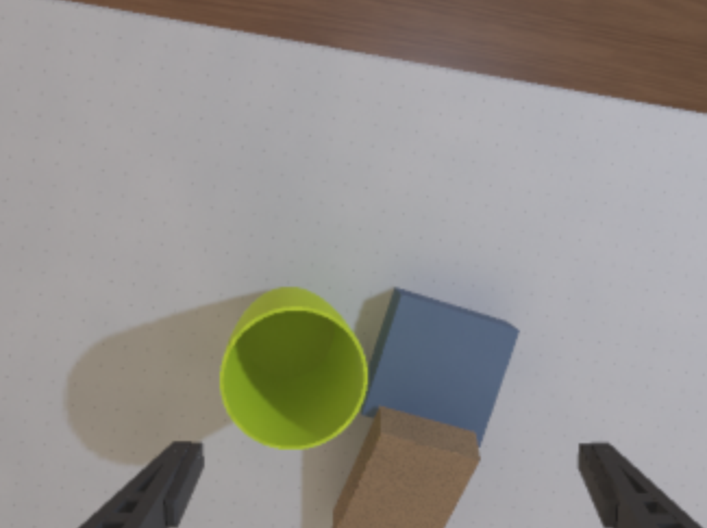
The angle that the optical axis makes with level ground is 79 degrees.
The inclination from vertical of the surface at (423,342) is 90 degrees.
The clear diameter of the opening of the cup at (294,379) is 6.1 cm.
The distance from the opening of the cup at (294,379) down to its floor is 8.4 cm.
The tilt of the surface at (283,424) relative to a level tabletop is 87 degrees.
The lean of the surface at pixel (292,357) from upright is 90 degrees.
